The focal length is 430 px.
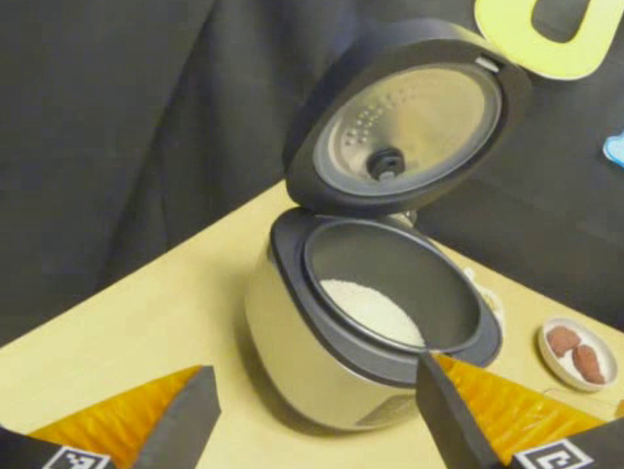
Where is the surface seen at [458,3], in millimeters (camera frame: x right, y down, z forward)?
(321, -548, 724)

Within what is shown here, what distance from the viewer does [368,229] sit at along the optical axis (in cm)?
52.7

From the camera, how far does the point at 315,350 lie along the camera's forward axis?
366mm

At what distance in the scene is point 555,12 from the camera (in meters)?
0.664

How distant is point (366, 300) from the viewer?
563 mm

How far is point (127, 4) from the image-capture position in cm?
65.4

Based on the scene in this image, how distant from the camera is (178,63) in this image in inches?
34.44

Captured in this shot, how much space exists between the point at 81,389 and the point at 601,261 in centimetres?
112.2

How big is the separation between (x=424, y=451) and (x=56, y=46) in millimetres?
944

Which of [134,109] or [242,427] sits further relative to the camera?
[134,109]

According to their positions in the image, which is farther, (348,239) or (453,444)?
(348,239)

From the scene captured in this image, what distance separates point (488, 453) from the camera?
85mm

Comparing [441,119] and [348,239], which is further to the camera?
[348,239]

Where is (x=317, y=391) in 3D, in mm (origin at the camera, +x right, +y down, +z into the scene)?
(5, 174, 380)

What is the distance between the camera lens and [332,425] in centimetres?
40.1

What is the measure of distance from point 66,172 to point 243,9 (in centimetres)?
59.3

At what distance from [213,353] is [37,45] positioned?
2.165ft
